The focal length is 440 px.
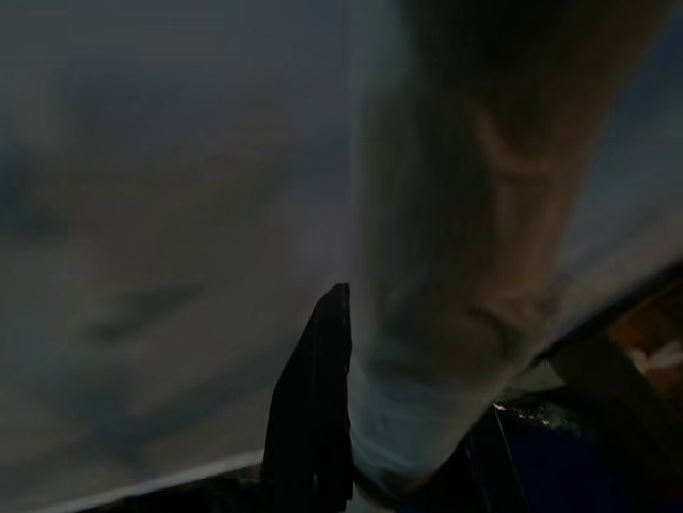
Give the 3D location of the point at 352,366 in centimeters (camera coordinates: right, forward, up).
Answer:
(0.1, 6.1, -1.6)

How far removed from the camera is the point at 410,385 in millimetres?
56

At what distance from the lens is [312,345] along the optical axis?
0.078 metres

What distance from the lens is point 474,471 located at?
62 mm

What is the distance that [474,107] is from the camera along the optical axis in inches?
2.06

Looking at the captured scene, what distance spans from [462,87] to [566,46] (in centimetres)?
1.2

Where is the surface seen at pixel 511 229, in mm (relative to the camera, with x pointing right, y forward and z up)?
(20, 51, 3)

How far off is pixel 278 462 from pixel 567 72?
0.064m

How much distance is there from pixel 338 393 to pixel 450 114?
4.5 cm

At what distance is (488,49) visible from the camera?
0.170 ft

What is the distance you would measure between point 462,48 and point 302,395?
0.055m

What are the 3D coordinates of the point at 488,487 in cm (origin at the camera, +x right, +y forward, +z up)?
(2.0, 6.1, -3.2)

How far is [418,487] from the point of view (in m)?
0.066

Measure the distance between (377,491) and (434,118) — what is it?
0.183 ft

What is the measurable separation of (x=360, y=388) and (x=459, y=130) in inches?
1.43

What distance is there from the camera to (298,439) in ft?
0.211

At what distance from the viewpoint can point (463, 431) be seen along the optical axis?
60 mm

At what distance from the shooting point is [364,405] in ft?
0.202
